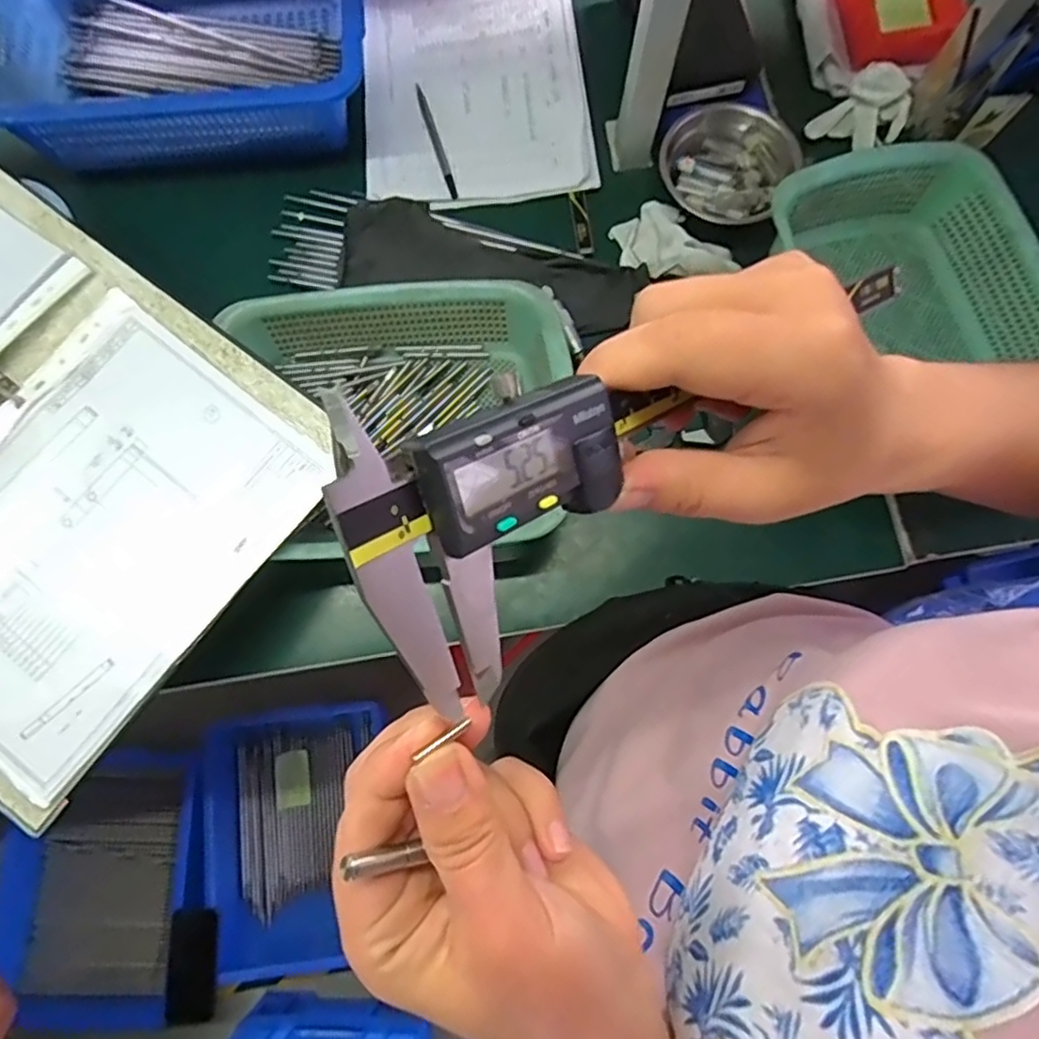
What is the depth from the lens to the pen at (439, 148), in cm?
66.6
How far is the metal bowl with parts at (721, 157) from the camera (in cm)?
63.7
